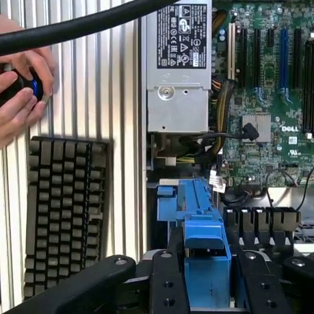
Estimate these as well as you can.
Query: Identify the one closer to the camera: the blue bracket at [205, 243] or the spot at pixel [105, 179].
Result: The blue bracket at [205, 243] is the nearer one.
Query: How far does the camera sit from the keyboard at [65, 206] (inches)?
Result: Approximately 17.5 inches.
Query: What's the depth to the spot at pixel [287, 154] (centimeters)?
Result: About 41.4 centimeters.
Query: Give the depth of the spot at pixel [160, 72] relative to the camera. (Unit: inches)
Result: 10.9 inches, roughly.
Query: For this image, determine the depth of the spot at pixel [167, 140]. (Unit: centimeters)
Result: It's roughly 42.3 centimeters from the lens.
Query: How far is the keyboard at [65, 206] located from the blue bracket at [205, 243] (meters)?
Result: Approximately 0.373 meters.
